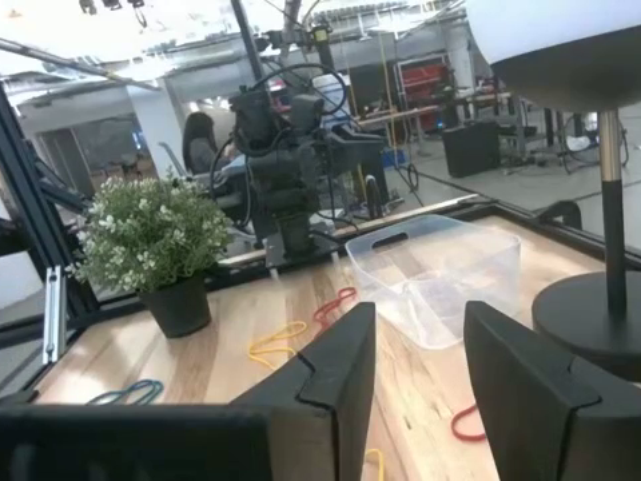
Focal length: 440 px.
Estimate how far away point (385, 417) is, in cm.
36.2
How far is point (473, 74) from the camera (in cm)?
452.6
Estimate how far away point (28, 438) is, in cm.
3.6
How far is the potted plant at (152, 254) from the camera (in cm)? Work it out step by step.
Actual size ≈ 15.3 cm
Endpoints: (81, 239), (209, 266)
Size in the image = √((209 - 81)² + (266 - 239)²) = 131 px
Distance = focal length · actual size / size in the image = 440 · 15.3 / 131 = 51.4 cm
